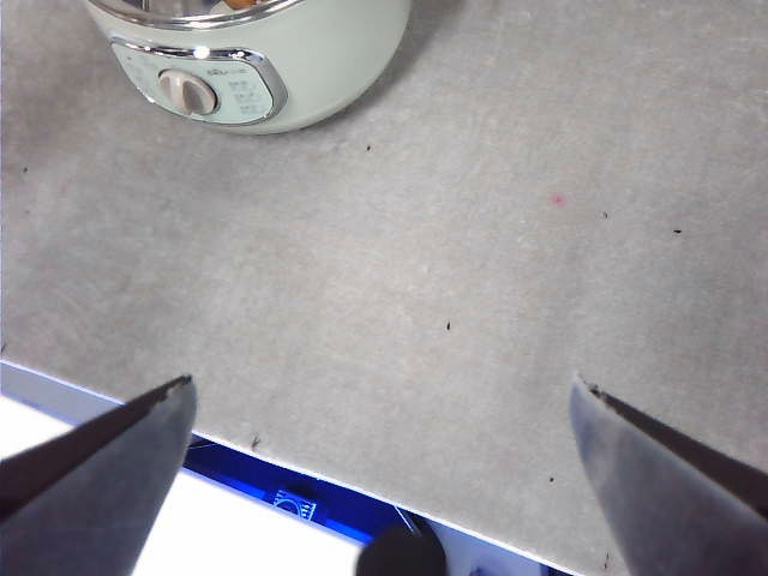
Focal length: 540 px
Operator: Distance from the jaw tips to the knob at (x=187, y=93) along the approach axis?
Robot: About 28cm
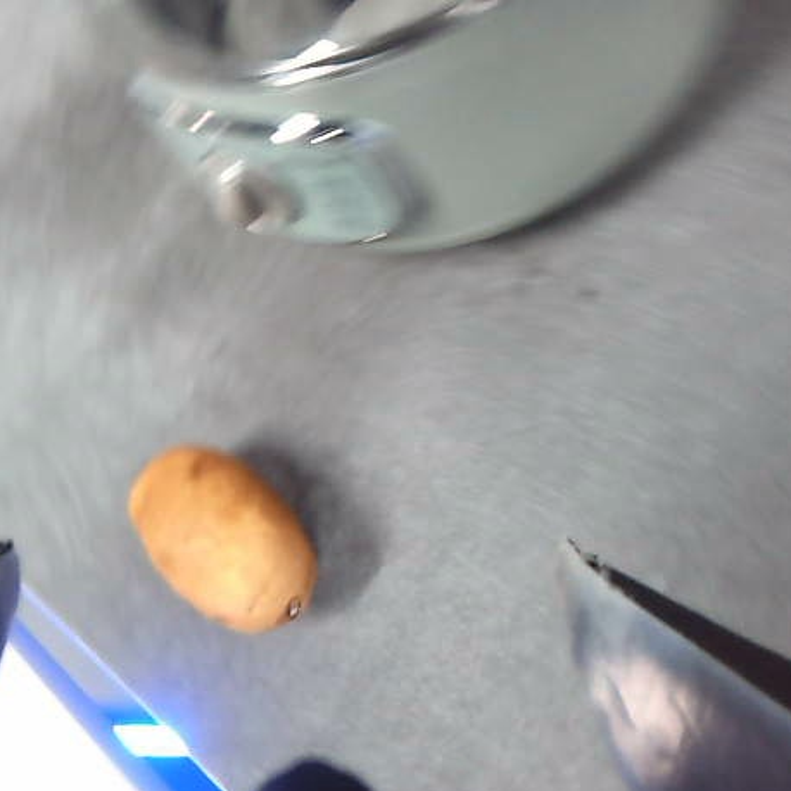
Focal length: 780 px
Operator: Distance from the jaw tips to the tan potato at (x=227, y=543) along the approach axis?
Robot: About 15cm
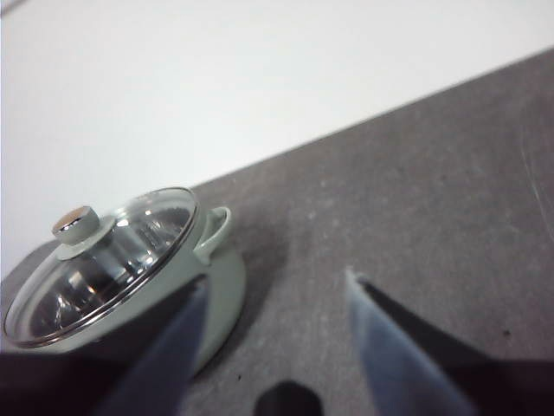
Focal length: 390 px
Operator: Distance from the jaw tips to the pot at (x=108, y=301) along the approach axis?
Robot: About 18cm
